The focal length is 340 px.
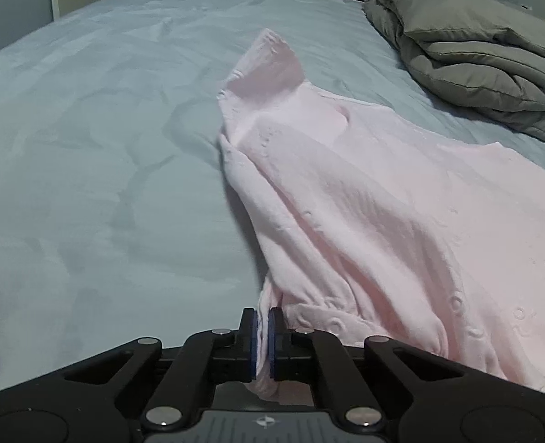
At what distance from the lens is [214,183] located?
25.6 cm

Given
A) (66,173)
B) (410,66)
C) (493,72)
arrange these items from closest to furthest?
(66,173)
(493,72)
(410,66)

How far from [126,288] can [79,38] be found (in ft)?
1.952

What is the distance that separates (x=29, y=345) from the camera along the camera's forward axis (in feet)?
0.482

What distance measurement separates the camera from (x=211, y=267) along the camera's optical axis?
20.3 centimetres

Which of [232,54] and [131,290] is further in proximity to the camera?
[232,54]

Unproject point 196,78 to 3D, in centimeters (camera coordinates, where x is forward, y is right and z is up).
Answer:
(39.2, -9.4, 18.0)

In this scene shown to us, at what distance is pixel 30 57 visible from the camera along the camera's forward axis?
451mm

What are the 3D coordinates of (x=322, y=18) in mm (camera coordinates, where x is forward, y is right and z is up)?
(761, 132, 524)

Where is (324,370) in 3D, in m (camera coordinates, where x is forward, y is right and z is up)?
(0.078, 0.013, -0.037)

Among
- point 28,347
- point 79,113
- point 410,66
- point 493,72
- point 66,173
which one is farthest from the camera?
point 410,66

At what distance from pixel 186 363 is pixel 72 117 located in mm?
332

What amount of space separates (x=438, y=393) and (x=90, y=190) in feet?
0.841

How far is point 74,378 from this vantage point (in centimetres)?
6.9

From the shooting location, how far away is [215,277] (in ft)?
0.650

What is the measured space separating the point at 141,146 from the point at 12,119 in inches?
7.99

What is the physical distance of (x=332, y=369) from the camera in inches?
3.10

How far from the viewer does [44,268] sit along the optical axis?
18.3cm

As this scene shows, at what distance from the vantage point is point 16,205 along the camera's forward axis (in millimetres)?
215

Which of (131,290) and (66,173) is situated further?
(66,173)

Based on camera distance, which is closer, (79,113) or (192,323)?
(192,323)

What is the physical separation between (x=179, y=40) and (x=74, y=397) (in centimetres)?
57.3

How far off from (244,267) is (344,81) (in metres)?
0.346
